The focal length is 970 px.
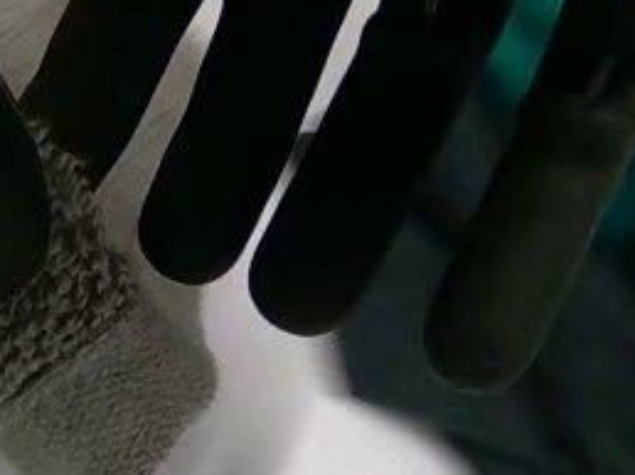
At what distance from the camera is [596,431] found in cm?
26.3

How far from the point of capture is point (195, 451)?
20.1cm

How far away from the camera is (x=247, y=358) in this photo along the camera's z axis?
0.760ft

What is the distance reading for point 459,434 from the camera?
0.255 metres
